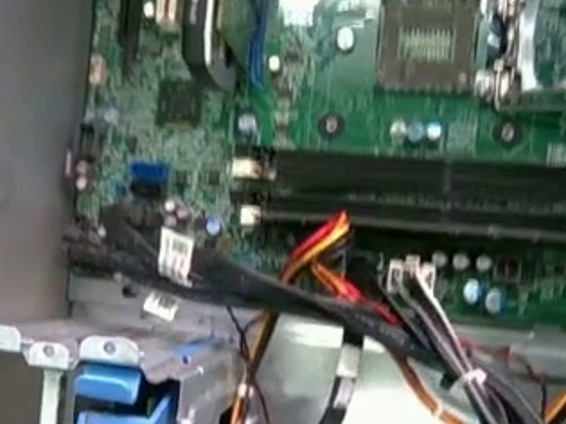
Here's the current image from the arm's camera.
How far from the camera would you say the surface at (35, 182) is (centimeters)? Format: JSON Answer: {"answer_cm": 30.1}
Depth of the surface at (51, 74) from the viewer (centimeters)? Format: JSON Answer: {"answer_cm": 30.9}
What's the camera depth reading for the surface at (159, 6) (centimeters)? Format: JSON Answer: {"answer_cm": 32.7}
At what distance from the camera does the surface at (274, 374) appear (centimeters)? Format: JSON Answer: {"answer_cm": 33.5}
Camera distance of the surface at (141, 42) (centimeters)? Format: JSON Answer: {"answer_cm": 34.0}
